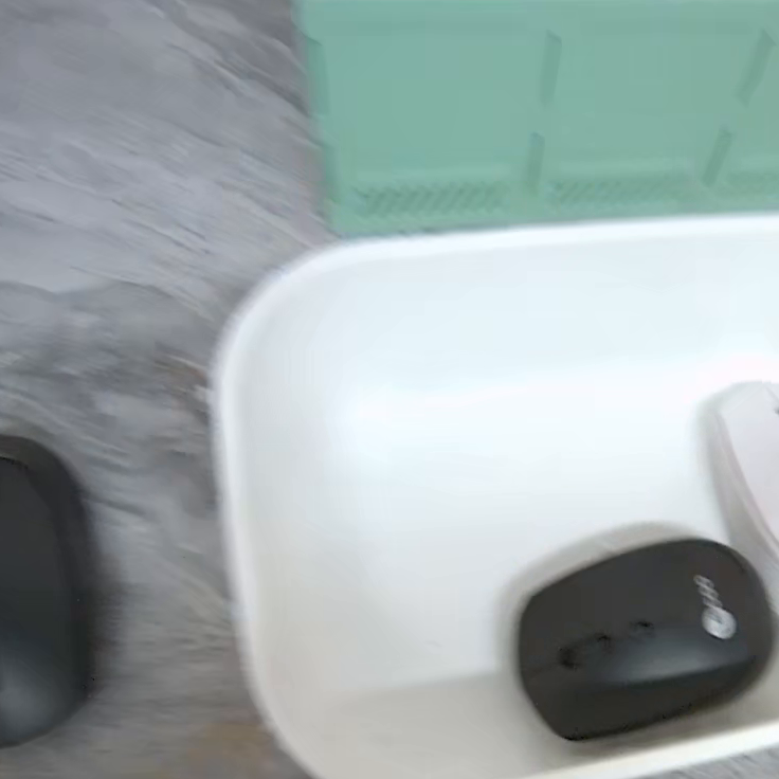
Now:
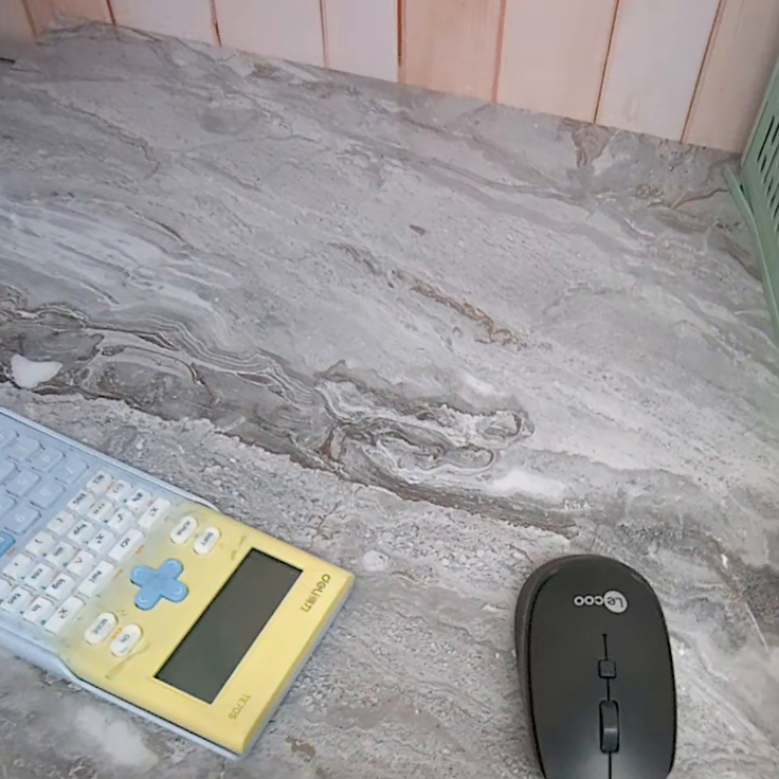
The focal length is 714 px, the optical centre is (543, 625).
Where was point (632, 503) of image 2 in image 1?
[78, 338]
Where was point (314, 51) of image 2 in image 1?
out of view
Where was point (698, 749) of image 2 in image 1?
[156, 647]
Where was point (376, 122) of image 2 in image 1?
out of view
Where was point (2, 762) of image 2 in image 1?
out of view
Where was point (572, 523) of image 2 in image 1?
out of view
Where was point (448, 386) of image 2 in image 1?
out of view
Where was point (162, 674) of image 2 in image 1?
out of view
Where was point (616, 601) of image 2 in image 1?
out of view
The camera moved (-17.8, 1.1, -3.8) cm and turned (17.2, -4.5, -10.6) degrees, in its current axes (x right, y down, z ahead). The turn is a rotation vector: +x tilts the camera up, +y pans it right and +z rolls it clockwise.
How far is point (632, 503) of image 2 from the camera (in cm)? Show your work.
Match in image 1: (78, 338)
Lens distortion: small, but non-square pixels can throw off triangulation
Depth ≈ 33.6 cm
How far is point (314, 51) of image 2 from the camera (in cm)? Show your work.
Match in image 1: out of view, so can't triangulate
Depth ≈ 47.6 cm
